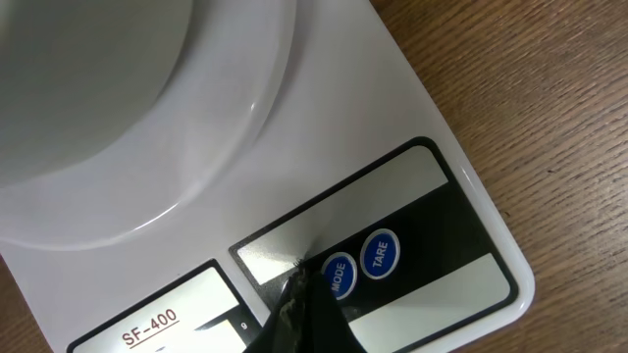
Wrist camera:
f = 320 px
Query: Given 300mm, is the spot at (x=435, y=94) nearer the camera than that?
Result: yes
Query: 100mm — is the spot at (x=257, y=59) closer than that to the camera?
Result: yes
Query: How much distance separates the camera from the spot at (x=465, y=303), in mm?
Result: 93
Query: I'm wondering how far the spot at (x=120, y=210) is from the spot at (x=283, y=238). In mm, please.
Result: 48
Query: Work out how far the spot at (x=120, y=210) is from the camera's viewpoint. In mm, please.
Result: 91
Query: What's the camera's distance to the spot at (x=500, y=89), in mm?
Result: 103
